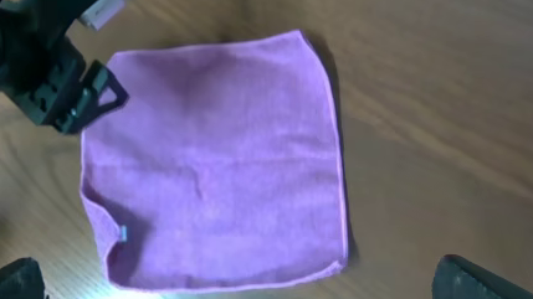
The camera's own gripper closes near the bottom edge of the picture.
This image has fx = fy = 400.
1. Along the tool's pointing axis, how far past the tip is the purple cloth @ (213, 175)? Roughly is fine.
Approximately 13 inches.
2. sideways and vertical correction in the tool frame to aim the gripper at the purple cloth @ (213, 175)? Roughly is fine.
1 inch left / 6 inches down.
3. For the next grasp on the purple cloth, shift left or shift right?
Left.
